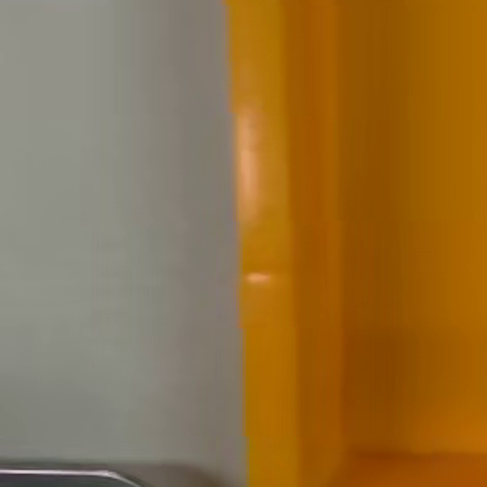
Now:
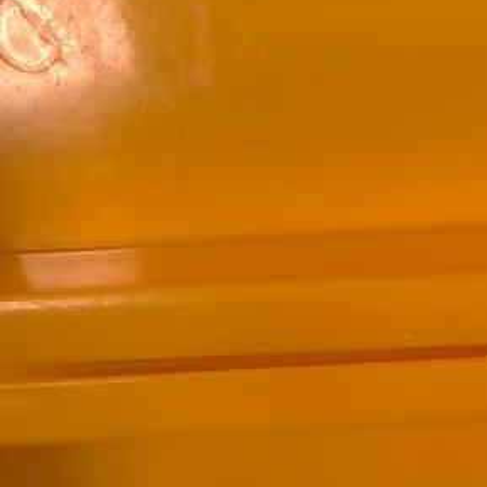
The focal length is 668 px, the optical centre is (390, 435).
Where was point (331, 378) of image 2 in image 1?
out of view
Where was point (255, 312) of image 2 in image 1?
out of view
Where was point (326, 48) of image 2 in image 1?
out of view
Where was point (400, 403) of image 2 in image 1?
out of view
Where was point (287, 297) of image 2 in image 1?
out of view
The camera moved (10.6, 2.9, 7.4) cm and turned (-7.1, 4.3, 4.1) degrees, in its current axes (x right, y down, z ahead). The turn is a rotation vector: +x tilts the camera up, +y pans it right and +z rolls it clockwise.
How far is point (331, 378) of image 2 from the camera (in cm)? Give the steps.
Same point in image 1: out of view, so can't triangulate
Depth ≈ 14.4 cm
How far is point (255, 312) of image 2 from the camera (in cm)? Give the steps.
Same point in image 1: out of view, so can't triangulate
Depth ≈ 14.0 cm
